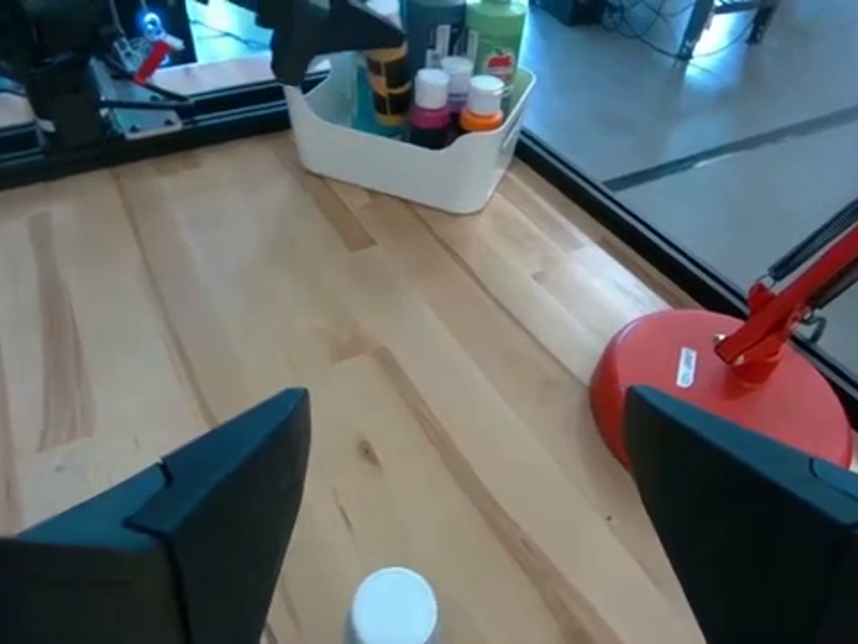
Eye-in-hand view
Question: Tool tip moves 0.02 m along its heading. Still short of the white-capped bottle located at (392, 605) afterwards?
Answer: Yes

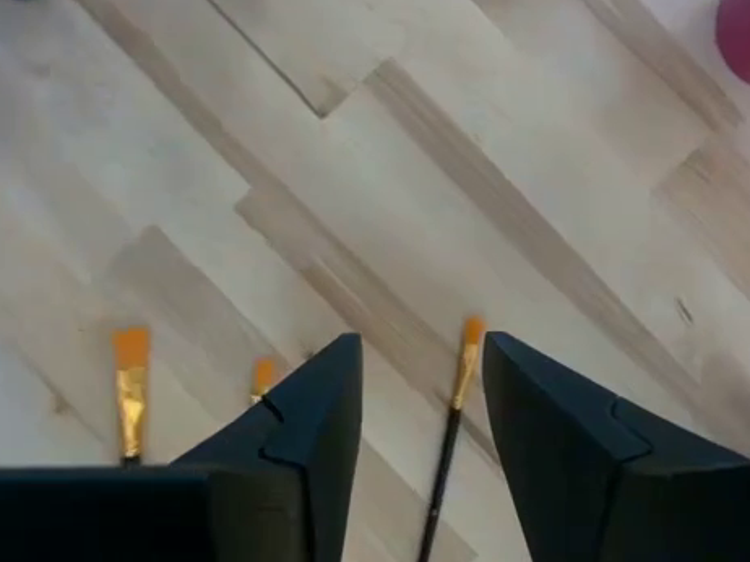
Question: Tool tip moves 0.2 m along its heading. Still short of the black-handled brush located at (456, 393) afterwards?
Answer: No

